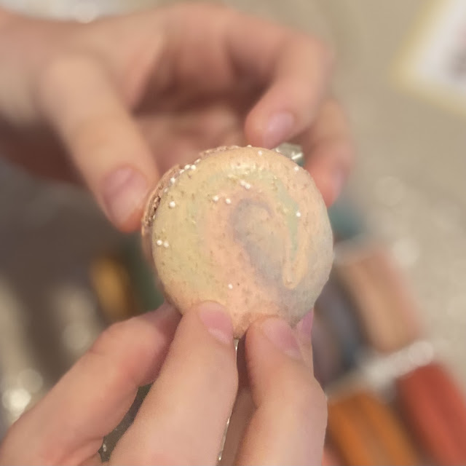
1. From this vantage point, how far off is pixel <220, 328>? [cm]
17.9 centimetres
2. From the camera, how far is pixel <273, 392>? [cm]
17.4 centimetres
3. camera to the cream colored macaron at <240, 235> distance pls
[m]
0.183 metres
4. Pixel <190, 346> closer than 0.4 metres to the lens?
yep
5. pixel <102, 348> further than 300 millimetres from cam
nope
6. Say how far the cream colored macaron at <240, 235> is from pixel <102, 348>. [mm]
47 millimetres
